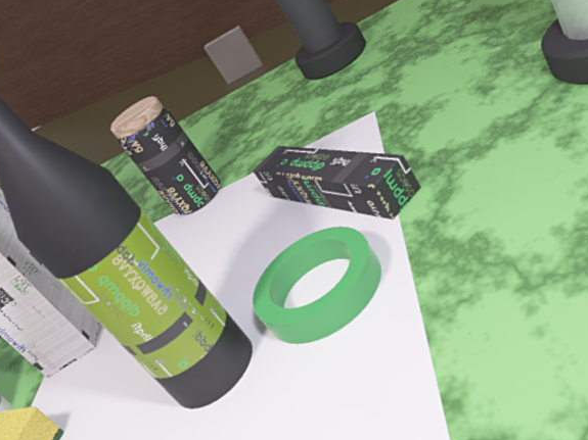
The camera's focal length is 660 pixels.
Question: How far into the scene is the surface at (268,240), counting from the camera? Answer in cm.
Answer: 66 cm

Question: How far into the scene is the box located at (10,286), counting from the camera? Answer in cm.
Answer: 63 cm

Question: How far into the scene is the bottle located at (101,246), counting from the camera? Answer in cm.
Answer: 44 cm

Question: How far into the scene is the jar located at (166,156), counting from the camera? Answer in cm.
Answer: 77 cm

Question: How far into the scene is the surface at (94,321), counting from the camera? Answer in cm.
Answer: 71 cm

